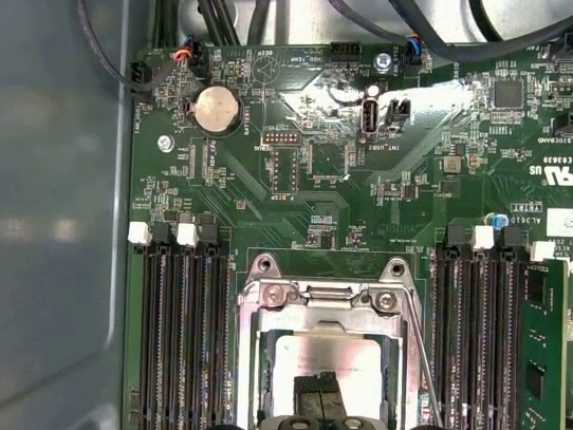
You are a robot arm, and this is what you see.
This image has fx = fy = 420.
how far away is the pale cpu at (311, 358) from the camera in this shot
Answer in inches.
About 6.6in
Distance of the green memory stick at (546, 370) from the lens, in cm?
About 14.3cm
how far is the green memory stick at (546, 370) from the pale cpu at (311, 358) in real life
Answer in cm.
About 8.5cm
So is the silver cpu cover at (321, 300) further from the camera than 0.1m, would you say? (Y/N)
Y
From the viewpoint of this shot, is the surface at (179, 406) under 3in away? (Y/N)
N
